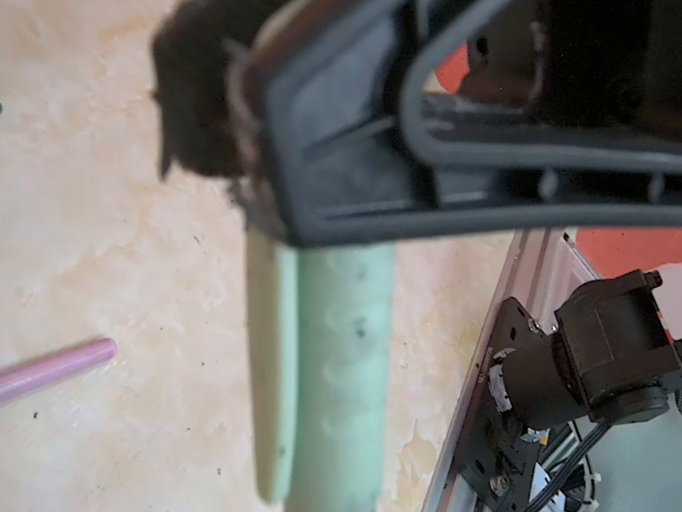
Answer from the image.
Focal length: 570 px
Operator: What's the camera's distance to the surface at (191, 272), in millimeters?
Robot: 348 mm
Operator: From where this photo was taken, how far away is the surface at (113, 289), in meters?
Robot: 0.311 m
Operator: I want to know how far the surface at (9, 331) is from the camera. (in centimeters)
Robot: 26.8 cm
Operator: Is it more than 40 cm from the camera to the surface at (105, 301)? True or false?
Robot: false
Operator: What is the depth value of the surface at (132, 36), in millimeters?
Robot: 397 mm
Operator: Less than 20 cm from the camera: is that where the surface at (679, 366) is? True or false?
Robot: false
